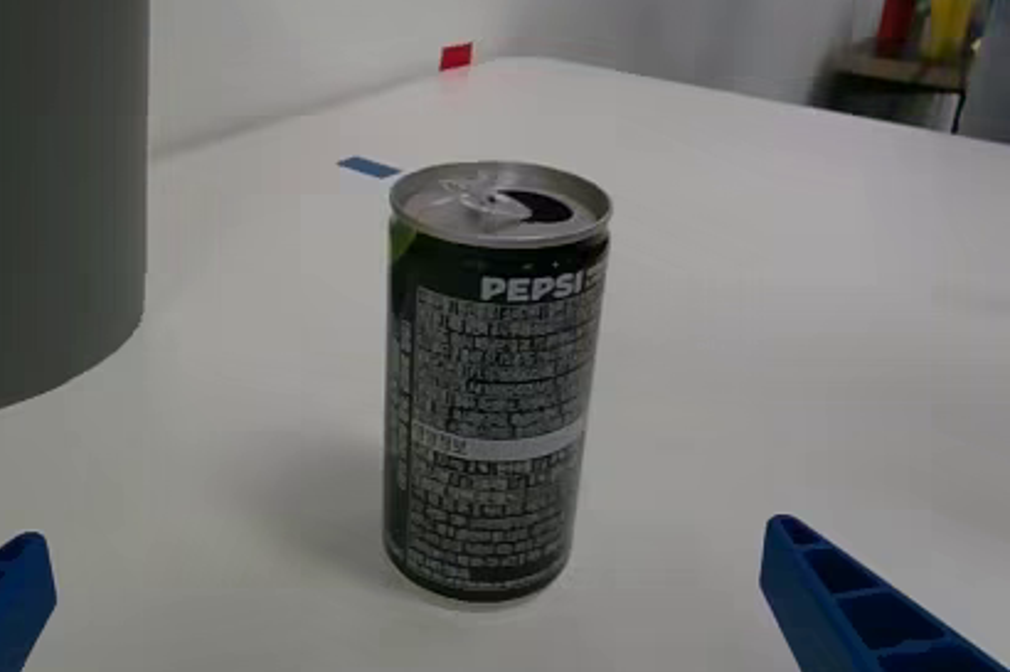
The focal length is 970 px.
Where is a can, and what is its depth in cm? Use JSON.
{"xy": [493, 304], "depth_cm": 21.0}
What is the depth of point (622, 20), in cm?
100.3
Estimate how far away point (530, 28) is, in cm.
86.9
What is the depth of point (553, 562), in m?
0.25
